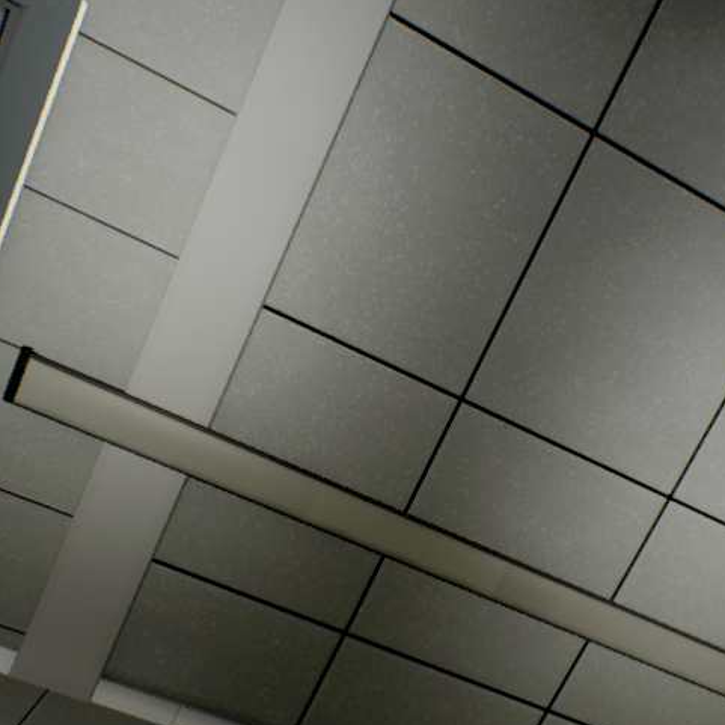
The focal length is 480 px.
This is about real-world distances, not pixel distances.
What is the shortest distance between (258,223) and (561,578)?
171 centimetres

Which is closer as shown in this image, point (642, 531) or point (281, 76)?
point (281, 76)

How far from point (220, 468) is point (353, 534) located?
0.52m

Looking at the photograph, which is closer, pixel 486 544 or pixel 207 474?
pixel 207 474

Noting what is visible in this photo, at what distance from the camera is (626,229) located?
5.59 ft

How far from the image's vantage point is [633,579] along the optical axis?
180 centimetres

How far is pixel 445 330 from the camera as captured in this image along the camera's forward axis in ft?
5.60

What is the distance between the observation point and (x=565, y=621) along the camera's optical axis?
68.4 inches

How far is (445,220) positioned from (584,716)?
205 centimetres

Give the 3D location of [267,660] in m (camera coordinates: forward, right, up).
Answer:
(1.77, -0.36, -1.15)

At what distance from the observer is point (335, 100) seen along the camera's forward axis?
1617mm

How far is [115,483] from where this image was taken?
1.68 metres

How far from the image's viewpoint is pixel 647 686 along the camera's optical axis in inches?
72.1

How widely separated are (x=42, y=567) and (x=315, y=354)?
124 cm

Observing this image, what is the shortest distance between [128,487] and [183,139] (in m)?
1.16

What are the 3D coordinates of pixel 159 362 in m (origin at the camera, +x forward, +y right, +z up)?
(1.65, -0.68, -0.01)

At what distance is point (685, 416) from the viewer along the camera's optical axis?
176cm

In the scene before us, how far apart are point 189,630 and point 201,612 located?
0.28 ft

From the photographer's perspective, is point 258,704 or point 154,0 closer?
point 154,0

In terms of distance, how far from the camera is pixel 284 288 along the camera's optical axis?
168 centimetres

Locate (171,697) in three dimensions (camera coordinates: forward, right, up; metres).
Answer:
(1.77, -0.73, -1.28)
